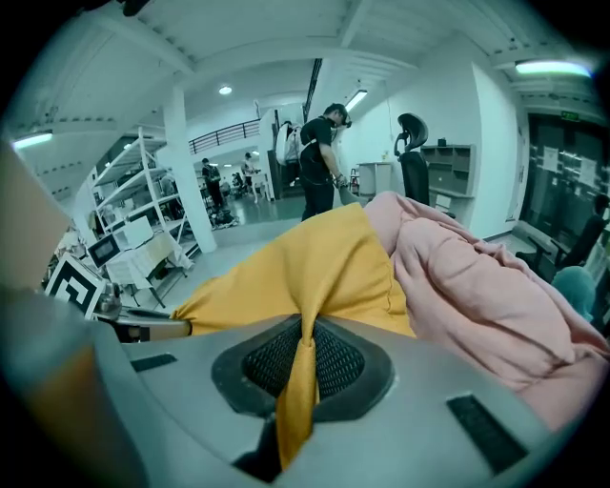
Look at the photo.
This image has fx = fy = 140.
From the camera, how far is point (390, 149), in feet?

7.6

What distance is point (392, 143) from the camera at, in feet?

7.3

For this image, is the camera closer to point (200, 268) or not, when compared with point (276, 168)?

Yep.

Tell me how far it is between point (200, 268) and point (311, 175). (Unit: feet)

6.1

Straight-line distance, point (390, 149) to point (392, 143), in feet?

0.4

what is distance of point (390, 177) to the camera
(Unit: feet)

8.0

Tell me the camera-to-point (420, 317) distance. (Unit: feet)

0.6

